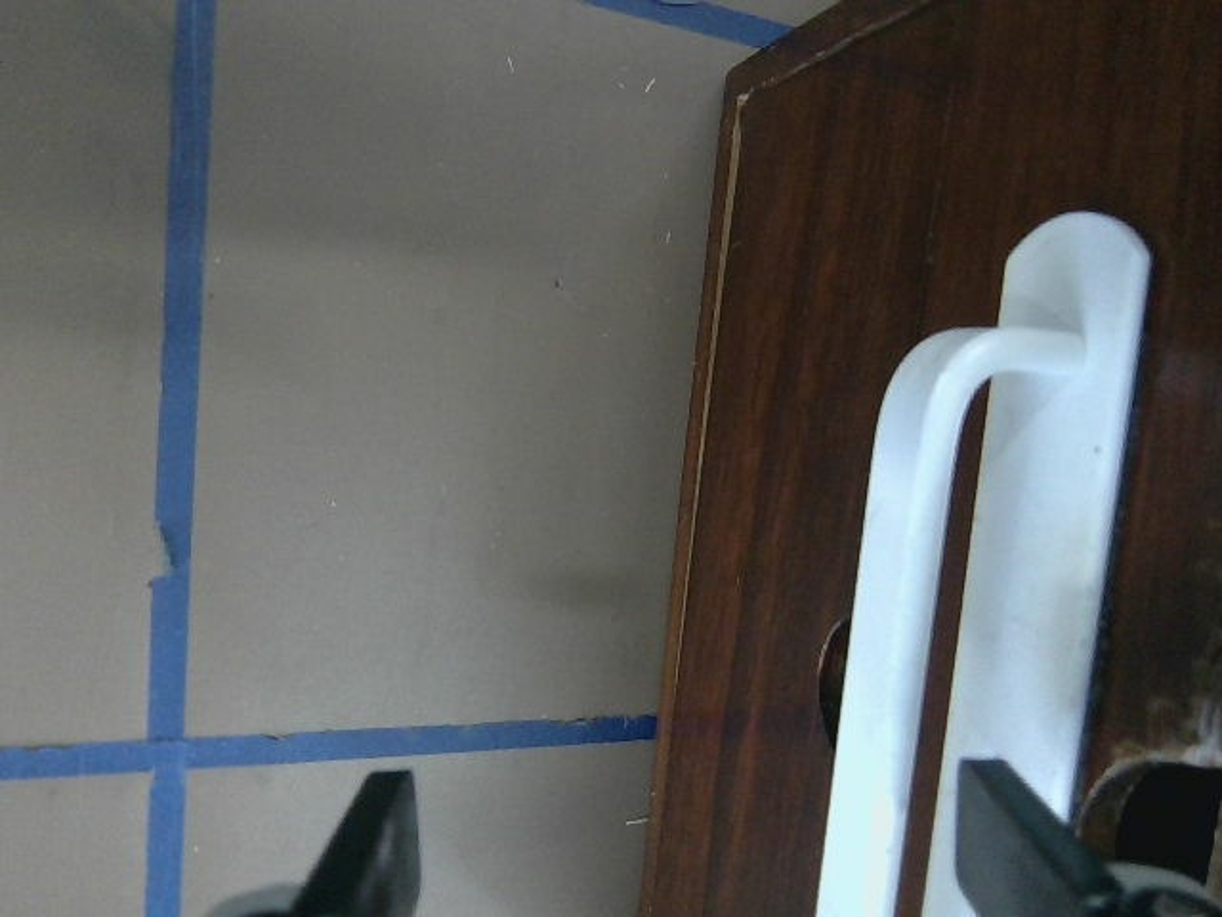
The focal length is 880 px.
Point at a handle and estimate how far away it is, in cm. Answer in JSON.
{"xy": [1058, 352], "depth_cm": 14.8}
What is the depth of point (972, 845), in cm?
14.0
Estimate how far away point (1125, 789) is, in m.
0.146
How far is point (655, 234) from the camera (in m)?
0.296
